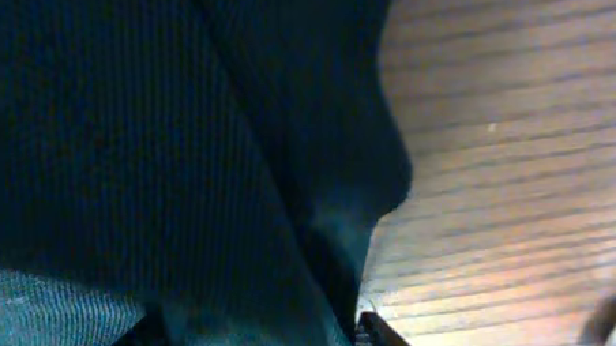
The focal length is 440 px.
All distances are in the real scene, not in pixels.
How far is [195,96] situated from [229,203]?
0.02m

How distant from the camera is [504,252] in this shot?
100 millimetres

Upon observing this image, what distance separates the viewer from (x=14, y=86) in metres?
0.06

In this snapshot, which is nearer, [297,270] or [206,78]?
[206,78]

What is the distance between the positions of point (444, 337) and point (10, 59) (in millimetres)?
114

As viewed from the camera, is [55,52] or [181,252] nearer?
[55,52]

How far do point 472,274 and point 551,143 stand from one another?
3.5cm

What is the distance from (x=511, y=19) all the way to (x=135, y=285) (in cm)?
7.6

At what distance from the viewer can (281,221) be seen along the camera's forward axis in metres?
0.08

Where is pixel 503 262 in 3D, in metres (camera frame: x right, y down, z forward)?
(0.043, 0.020, 0.102)

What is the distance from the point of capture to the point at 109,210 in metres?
0.07

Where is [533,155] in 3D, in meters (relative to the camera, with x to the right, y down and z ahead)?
(0.040, -0.003, 0.084)

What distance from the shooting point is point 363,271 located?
0.10 metres

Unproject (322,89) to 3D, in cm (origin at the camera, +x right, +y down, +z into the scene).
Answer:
(0.2, -1.3, 6.8)

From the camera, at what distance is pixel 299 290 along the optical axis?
87 mm

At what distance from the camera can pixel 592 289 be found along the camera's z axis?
114mm

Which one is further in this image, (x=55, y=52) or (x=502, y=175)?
(x=502, y=175)

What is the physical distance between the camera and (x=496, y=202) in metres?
0.09

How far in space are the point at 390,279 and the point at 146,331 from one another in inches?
2.09

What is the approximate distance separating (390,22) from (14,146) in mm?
59

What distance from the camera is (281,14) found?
0.06 m
